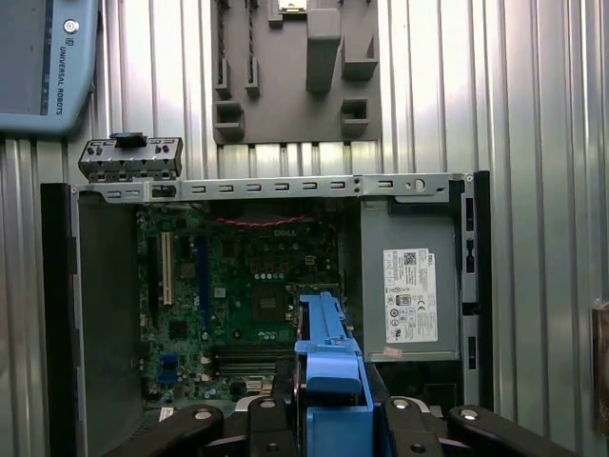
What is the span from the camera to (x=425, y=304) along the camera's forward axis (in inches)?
12.25

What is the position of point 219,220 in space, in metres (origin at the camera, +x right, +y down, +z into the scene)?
(-0.070, -0.011, 0.310)

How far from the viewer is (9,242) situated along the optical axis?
47.6 cm

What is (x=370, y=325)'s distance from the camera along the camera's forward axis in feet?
1.024

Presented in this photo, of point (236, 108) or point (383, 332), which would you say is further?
point (236, 108)

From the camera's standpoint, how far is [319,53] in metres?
0.357

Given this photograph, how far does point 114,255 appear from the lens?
0.389 m

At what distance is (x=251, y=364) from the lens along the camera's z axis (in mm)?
452

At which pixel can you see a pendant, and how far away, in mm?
[43, 57], 440 mm

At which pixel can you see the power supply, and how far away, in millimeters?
(409, 287), 311 millimeters

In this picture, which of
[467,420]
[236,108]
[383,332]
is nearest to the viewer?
[467,420]

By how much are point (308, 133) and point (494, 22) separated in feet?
0.903

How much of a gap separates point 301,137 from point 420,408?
39.6 centimetres

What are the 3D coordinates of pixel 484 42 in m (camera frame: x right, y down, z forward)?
(0.228, -0.242, 0.471)

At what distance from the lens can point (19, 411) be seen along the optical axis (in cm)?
47.9

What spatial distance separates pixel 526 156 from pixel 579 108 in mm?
91

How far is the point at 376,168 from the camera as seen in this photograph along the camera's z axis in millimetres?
472

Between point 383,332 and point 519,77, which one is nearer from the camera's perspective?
point 383,332

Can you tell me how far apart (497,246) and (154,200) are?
0.403 meters

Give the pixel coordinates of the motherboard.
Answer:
(248,287)

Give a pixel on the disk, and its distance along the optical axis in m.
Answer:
(328, 376), 0.119 m
